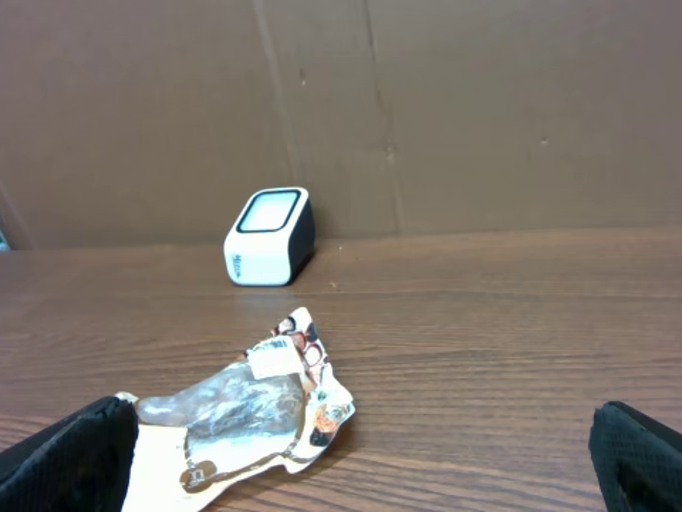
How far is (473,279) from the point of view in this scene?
0.500 m

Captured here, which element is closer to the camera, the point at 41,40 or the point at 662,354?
the point at 662,354

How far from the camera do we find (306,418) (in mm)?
337

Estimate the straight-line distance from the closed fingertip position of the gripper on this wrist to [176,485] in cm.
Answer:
26.4

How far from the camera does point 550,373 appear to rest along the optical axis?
0.350 meters

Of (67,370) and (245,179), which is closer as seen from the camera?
(67,370)

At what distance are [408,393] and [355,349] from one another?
80 millimetres

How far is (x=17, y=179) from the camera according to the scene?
0.871 meters

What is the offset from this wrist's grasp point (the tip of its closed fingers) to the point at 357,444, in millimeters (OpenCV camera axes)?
(6, 100, 234)

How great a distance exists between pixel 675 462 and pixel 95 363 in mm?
533

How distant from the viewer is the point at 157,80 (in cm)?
68.0

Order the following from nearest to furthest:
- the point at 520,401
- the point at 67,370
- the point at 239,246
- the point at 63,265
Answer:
1. the point at 520,401
2. the point at 67,370
3. the point at 239,246
4. the point at 63,265

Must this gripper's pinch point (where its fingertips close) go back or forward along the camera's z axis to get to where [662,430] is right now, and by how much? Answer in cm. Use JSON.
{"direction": "back", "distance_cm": 2.2}

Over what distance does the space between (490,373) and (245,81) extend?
49.4 cm

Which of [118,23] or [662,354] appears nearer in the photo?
[662,354]

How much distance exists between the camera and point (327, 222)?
2.247 ft

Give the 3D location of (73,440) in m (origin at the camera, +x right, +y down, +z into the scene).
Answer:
(-0.044, 0.030, 0.079)

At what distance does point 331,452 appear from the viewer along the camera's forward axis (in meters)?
0.327

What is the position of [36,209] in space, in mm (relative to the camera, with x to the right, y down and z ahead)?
(-562, -86, 889)

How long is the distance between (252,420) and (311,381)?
0.170 feet

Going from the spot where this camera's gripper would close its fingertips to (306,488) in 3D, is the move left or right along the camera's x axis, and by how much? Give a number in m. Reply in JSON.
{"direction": "left", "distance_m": 0.029}

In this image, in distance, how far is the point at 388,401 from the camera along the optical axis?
1.181 ft

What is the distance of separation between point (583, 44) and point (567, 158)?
125 mm

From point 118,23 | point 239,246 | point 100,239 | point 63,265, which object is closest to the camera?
point 239,246

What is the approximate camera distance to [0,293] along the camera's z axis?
72.9cm

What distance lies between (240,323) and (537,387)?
1.019 ft

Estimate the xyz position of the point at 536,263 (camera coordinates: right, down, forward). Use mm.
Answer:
(221, 9, 506)
